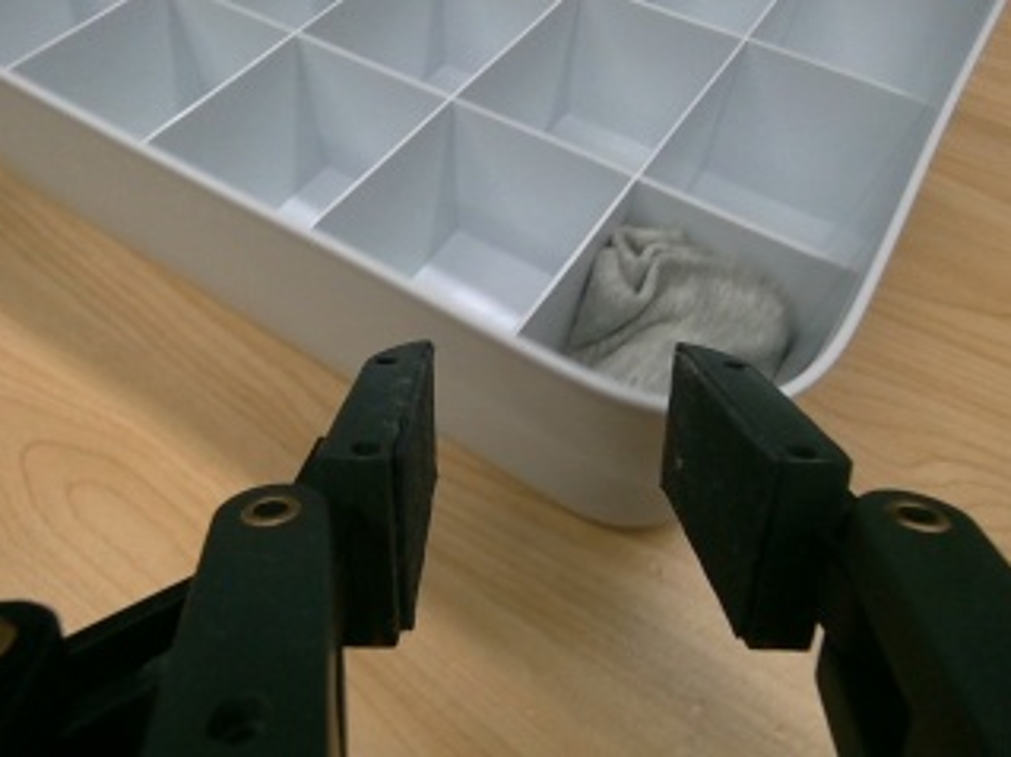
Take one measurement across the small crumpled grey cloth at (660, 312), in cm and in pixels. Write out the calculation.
True size ≈ 5.7 cm
Endpoints: (586, 275), (774, 369)
Apparent size = √((774 − 586)² + (369 − 275)²) = 210 px
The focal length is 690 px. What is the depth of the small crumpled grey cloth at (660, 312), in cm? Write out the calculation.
Depth = focal length × true size ÷ apparent size = 690 × 5.7 ÷ 210 = 18.7 cm
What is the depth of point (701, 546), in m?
0.092
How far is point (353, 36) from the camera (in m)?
0.245
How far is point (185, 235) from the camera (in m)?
0.192
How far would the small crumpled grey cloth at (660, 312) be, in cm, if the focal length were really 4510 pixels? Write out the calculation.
Depth = focal length × true size ÷ apparent size = 4510 × 5.7 ÷ 210 = 122.4 cm
